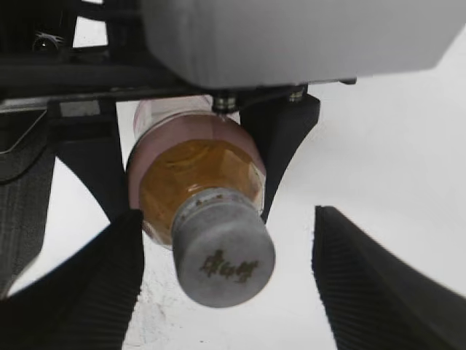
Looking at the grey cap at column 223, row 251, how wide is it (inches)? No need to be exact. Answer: 1in
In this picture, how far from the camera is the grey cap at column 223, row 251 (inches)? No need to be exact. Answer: 4in
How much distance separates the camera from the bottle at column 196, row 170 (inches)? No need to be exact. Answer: 5in
